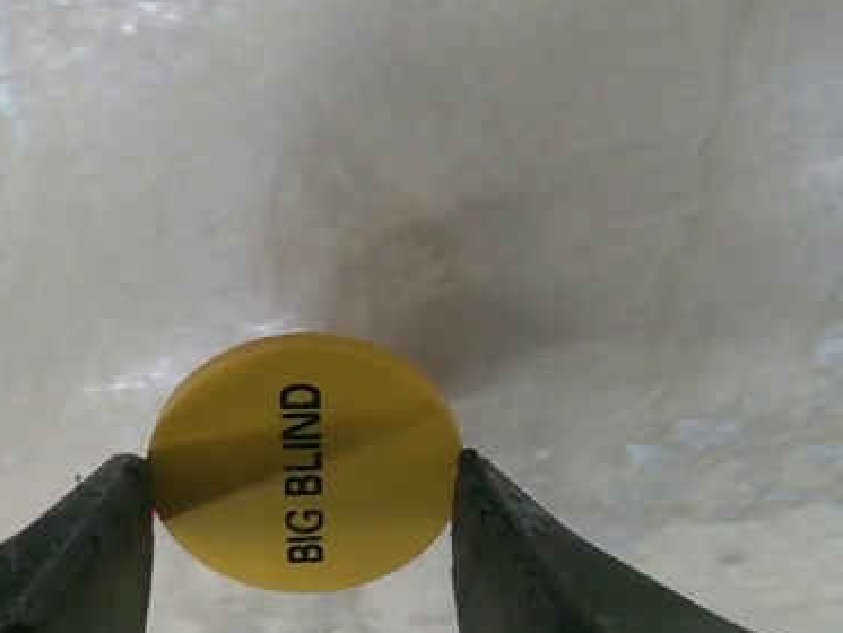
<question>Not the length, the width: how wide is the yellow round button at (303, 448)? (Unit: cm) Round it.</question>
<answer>4</answer>
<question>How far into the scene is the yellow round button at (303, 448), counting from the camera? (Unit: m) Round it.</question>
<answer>0.14</answer>
